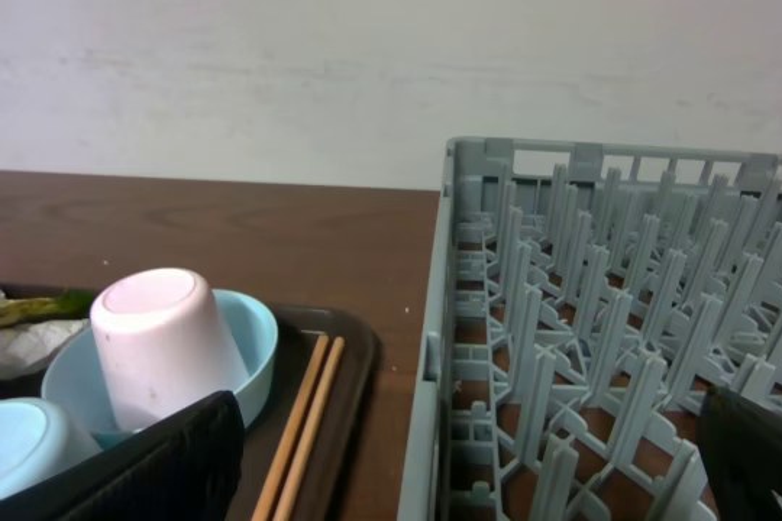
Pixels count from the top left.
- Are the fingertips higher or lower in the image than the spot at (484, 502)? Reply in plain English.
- In the image, the fingertips appear higher than the spot at (484, 502).
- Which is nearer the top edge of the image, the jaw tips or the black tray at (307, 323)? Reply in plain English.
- The black tray at (307, 323) is nearer the top of the image than the jaw tips.
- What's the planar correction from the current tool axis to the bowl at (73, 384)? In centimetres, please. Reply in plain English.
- To center the bowl at (73, 384) on the tool axis, the gripper moves 22.1 centimeters left and 10.4 centimeters down.
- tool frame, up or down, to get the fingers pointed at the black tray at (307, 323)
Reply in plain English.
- In the gripper's own frame, the vertical direction toward the black tray at (307, 323) is down.
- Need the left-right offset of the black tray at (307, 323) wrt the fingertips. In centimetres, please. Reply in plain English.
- Taken left-right from the claw, the black tray at (307, 323) is located 12.0 centimeters left.
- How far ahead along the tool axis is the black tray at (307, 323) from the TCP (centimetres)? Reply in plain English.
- Projected onto the approach axis, the distance from the fingertips to the black tray at (307, 323) comes to 24.0 centimeters.
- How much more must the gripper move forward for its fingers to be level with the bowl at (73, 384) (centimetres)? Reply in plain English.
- Projected onto the approach axis, the distance from the fingertips to the bowl at (73, 384) comes to 13.8 centimeters.
